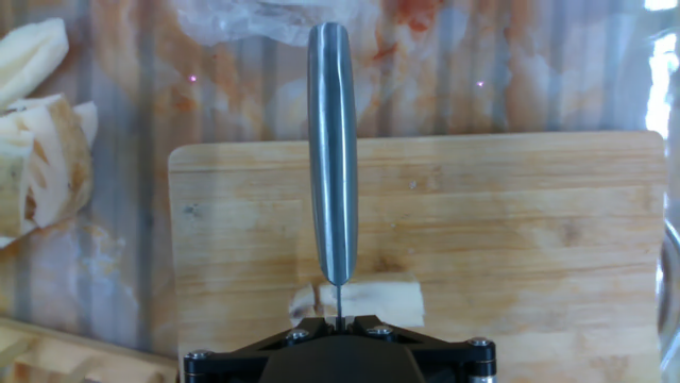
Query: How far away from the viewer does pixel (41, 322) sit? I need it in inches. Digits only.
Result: 12.8
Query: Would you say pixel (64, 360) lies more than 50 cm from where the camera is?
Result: no
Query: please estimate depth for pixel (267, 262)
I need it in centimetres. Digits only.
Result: 31.8
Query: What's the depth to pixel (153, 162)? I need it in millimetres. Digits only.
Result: 325
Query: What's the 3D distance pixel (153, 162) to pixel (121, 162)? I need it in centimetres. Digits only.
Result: 2.1
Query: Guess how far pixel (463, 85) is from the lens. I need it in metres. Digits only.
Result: 0.336
